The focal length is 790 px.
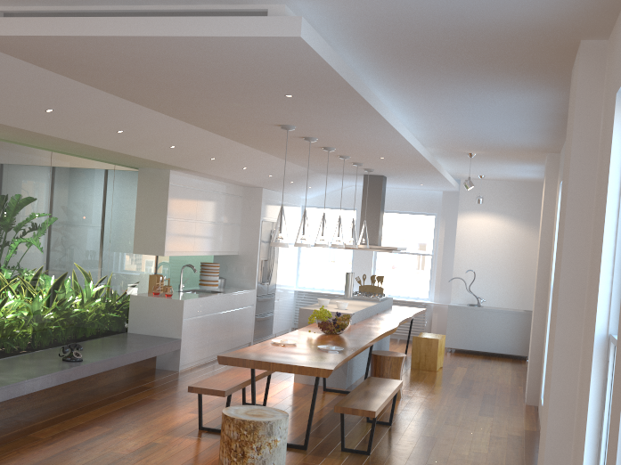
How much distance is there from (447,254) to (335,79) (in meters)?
8.98

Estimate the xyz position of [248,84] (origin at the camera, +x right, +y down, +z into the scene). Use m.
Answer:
(-0.37, -0.88, 4.75)

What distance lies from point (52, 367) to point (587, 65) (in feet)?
15.9

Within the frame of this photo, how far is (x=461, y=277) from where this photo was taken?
494 inches

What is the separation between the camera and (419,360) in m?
10.3

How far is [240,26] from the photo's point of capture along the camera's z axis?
3.59 m

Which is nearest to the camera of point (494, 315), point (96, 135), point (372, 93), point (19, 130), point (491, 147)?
point (372, 93)

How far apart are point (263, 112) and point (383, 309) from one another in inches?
210

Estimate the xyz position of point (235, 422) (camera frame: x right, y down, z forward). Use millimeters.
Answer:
(-499, 1268, 5212)

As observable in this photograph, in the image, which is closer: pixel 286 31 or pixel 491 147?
pixel 286 31

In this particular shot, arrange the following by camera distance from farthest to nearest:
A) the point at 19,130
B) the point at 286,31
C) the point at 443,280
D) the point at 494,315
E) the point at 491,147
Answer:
the point at 443,280
the point at 494,315
the point at 491,147
the point at 19,130
the point at 286,31

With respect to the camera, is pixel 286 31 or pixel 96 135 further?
pixel 96 135

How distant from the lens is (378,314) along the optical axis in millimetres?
9979

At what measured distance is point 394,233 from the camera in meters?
13.5

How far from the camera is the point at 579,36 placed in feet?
12.7

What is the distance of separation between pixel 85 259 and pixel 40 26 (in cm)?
450

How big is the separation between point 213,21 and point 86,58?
1045mm

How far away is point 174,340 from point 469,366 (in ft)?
14.3

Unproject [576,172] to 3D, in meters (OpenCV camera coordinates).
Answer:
(1.30, -0.29, 3.93)

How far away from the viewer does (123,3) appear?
3.84m

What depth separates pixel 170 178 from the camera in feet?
29.3

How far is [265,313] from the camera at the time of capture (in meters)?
11.7

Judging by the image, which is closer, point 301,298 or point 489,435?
point 489,435
